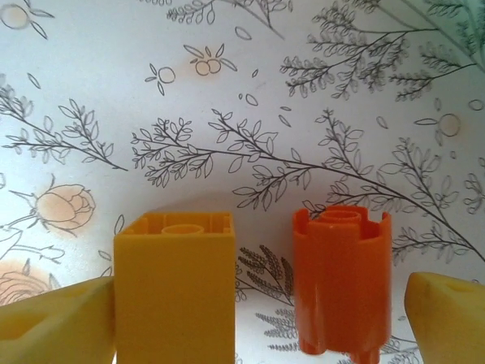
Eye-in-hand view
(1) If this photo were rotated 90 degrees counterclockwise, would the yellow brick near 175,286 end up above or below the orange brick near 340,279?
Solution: below
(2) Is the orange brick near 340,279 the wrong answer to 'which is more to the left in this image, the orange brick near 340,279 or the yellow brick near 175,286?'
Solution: yes
